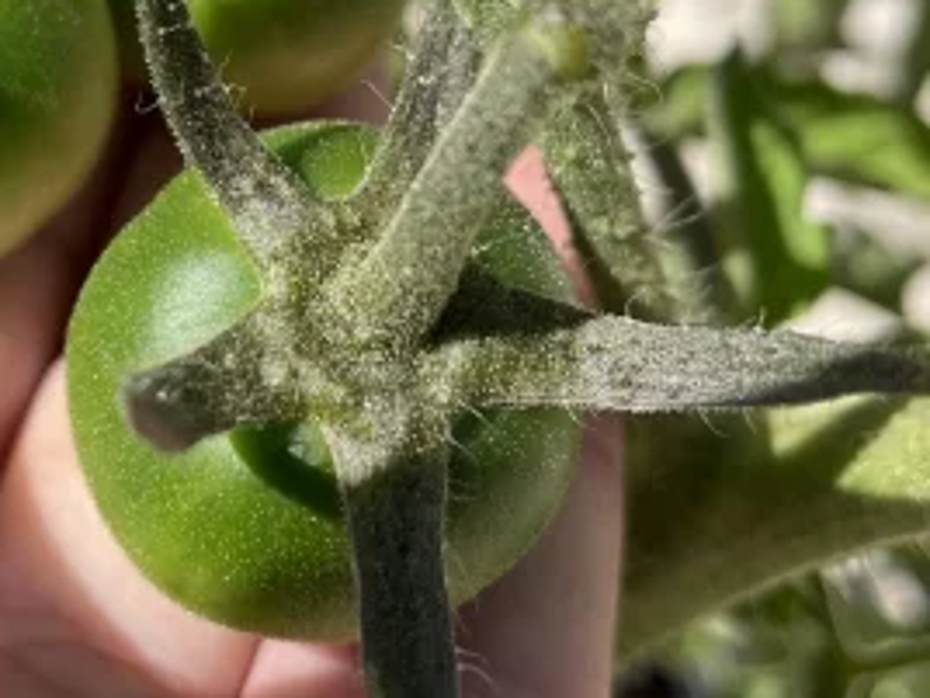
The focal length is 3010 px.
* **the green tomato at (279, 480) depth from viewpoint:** 169 mm
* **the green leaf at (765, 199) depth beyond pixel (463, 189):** 62 mm
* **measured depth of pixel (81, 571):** 215 mm
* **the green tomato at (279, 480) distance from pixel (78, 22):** 39 mm
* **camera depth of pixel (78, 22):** 195 mm
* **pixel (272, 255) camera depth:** 166 mm
